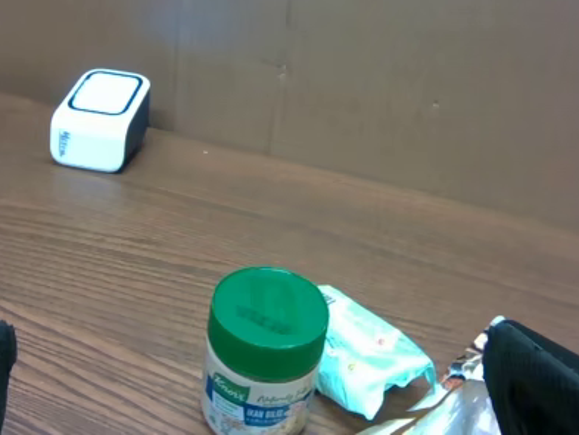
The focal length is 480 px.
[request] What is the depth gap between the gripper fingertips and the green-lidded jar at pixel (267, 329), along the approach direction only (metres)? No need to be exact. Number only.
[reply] 0.11
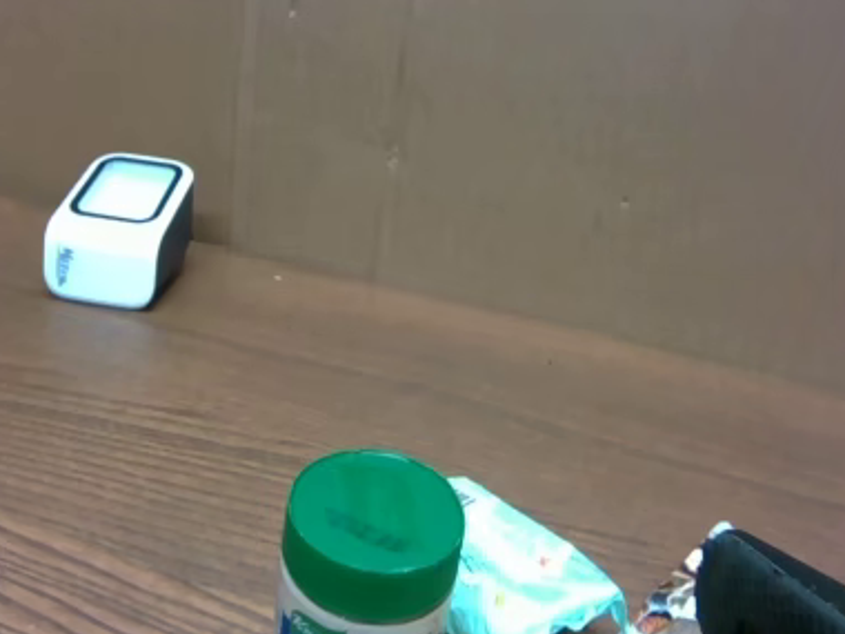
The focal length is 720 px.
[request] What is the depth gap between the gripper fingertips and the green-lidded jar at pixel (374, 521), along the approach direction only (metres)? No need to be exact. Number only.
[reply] 0.12
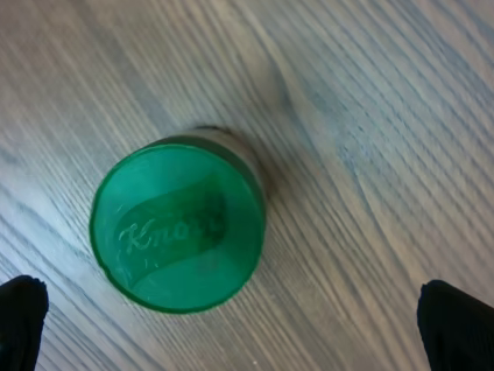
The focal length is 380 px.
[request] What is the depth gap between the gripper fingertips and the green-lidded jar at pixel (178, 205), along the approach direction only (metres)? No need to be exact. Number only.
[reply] 0.04
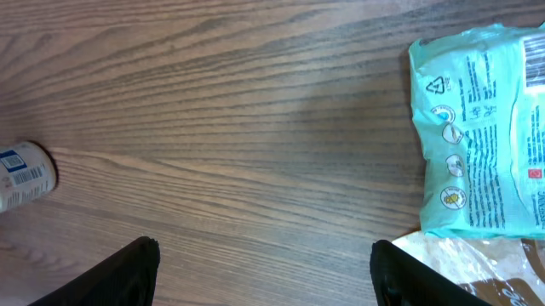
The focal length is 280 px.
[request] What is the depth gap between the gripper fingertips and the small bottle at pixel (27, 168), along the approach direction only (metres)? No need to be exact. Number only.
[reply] 0.18
